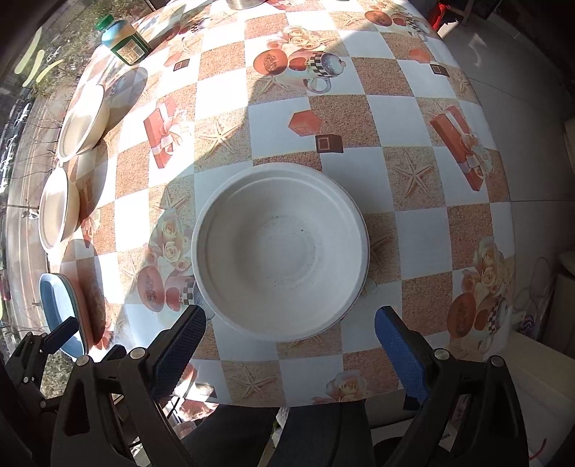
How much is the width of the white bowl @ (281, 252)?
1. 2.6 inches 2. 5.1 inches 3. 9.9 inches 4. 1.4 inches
2. 5.1 inches
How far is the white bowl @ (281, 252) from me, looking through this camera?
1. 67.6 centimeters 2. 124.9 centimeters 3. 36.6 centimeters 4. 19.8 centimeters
4. 19.8 centimeters
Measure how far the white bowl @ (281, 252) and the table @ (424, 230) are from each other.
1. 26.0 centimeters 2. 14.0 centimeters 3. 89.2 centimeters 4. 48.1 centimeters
2. 14.0 centimeters
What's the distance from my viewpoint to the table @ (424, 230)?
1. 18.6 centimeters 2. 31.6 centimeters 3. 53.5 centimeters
1. 18.6 centimeters
